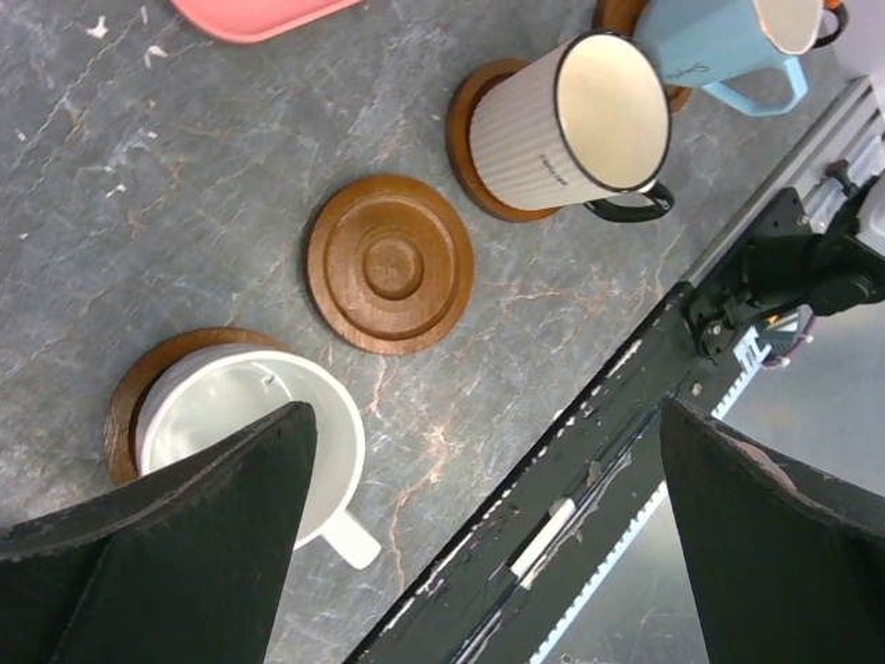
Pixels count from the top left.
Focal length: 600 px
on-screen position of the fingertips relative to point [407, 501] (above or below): above
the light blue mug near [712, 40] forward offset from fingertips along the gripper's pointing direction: 12.9 in
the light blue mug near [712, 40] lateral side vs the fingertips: right
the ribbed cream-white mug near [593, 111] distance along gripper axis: 9.6 in
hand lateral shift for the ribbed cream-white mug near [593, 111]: right: 2.5 in
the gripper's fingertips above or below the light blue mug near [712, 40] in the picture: below
